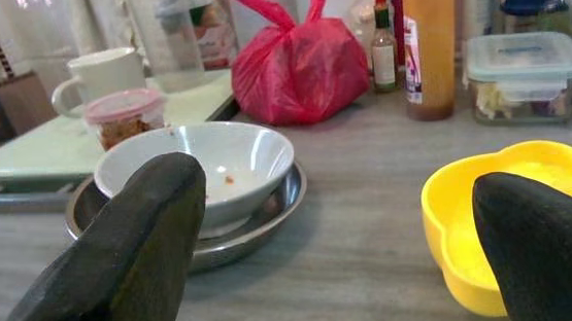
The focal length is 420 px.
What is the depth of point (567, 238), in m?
0.068
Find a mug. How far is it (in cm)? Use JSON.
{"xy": [105, 72], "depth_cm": 53.5}
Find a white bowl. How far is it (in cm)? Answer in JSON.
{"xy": [244, 158], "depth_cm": 37.5}
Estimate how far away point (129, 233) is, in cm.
6.6
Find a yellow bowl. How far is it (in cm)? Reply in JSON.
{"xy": [551, 164], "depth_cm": 27.1}
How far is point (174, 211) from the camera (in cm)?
7.8
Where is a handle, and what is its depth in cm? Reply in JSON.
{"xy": [59, 105], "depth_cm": 51.9}
